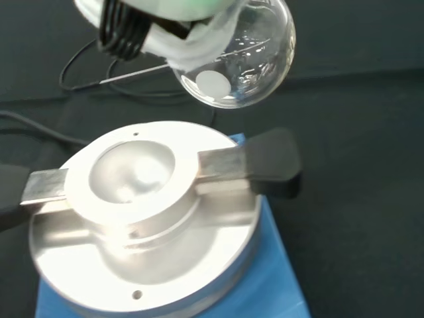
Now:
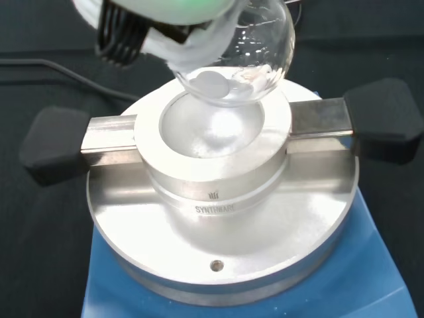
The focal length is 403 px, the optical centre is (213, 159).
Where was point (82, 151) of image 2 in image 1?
[21, 203]
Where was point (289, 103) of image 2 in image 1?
[198, 152]
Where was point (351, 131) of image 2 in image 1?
[246, 173]
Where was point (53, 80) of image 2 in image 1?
[13, 130]
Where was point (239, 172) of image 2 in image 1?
[153, 214]
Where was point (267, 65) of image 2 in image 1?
moved
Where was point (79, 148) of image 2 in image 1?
[18, 201]
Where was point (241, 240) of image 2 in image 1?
[160, 271]
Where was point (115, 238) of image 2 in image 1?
[53, 277]
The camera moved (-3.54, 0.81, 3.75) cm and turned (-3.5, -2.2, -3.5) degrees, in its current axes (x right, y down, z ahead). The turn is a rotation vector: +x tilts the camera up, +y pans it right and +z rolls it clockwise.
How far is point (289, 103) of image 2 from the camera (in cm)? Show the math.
In image 1: (198, 152)
Lens distortion: small
Without the rotation = (198, 152) rotated by (3.5, 2.2, 3.5) degrees = (215, 127)
Shift in x = 215 - 289 = -74 px
Pixels from centre = 215 - 213 = 2 px
Depth = (focal length × move right - pixels from centre × move ahead) / shift = (403 × (-3.54) - 2 × 3.75) / (-74) = (-1426.62 - 7.5) / (-74) = -1434.12 / (-74) = 19.4 cm
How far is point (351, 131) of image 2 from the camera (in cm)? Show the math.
In image 1: (246, 173)
Lens distortion: small
Without the rotation = (246, 173) rotated by (3.5, 2.2, 3.5) degrees = (261, 151)
Shift in x = 261 - 351 = -90 px
Pixels from centre = 261 - 213 = 48 px
Depth = (focal length × move right - pixels from centre × move ahead) / shift = (403 × (-3.54) - 48 × 3.75) / (-90) = (-1426.62 - 180) / (-90) = -1606.62 / (-90) = 17.9 cm
